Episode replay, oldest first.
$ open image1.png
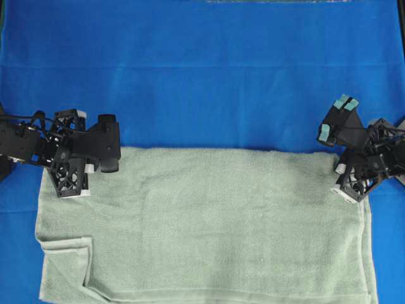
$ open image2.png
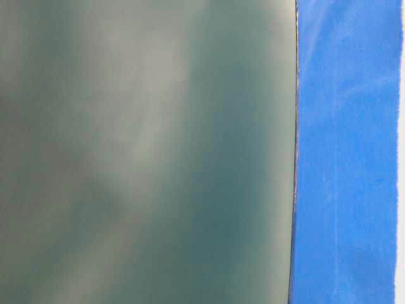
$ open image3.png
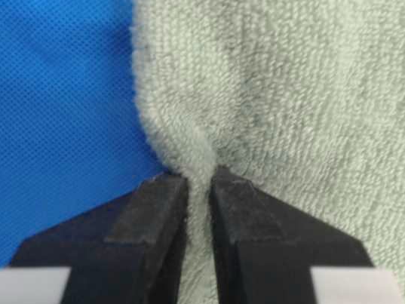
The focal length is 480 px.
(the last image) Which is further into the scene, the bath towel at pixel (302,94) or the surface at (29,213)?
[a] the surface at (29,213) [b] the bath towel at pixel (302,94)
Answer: b
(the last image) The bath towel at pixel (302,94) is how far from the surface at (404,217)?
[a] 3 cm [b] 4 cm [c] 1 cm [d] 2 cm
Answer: b
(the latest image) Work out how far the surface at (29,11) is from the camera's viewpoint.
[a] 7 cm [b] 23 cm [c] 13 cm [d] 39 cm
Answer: c
